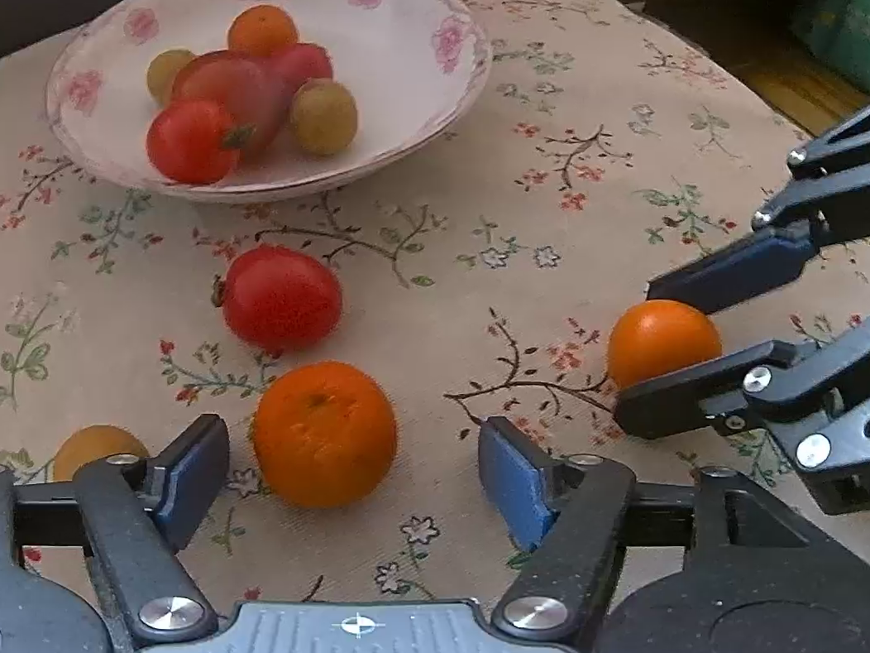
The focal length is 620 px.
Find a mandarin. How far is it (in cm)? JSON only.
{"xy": [324, 434], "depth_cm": 14.0}
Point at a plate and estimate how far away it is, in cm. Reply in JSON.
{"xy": [418, 2], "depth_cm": 27.1}
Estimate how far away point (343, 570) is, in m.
0.145
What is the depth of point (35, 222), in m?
0.222
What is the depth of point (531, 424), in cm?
17.0
